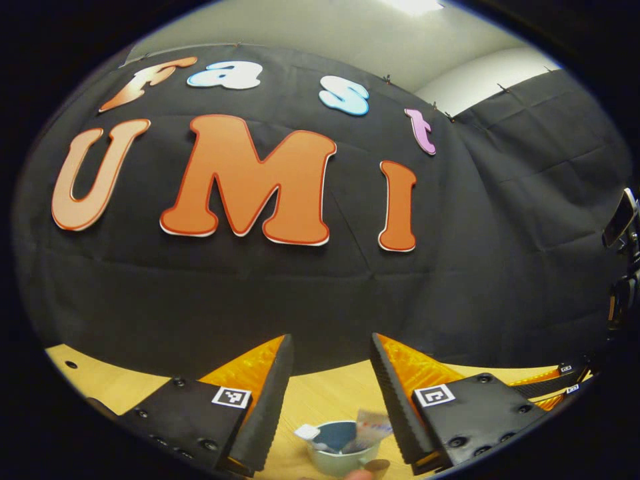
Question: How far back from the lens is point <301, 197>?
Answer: 48.5 cm

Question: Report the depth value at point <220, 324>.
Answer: 36.3 cm

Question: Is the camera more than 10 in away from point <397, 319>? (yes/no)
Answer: Yes

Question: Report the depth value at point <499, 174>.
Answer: 68.6 cm

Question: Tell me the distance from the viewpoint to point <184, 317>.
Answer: 33.0 cm

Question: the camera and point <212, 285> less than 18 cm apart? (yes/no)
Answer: No

